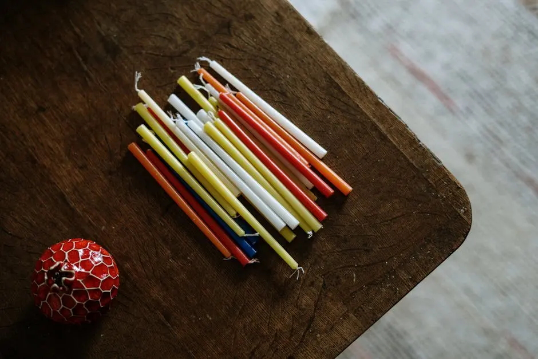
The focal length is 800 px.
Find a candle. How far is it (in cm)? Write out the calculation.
Pixel: (269, 110)
Edge pixels: (204, 59), (324, 155)
Size in the image = √((324 − 204)² + (155 − 59)²) = 154 px
Physical size ≈ 10.7 cm
Distance from the camera = focal length × physical size / size in the image = 800 × 10.7 / 154 = 55.6 cm
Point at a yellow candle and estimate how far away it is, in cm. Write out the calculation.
Pixel: (242, 210)
Edge pixels: (189, 153), (297, 268)
Size in the image = √((297 − 189)² + (268 − 153)²) = 158 px
Physical size ≈ 10.6 cm
Distance from the camera = focal length × physical size / size in the image = 800 × 10.6 / 158 = 53.7 cm
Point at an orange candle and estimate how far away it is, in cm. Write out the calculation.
Pixel: (297, 146)
Edge pixels: (237, 93), (349, 192)
Size in the image = √((349 − 237)² + (192 − 93)²) = 149 px
Physical size ≈ 10.3 cm
Distance from the camera = focal length × physical size / size in the image = 800 × 10.3 / 149 = 55.3 cm
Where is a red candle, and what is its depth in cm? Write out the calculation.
Pixel: (177, 198)
Edge pixels: (130, 144), (230, 256)
Size in the image = √((230 − 130)² + (256 − 144)²) = 150 px
Physical size ≈ 10.2 cm
Distance from the camera = focal length × physical size / size in the image = 800 × 10.2 / 150 = 54.4 cm
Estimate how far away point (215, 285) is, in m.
0.541
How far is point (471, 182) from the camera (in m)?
0.699
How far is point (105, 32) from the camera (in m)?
0.570
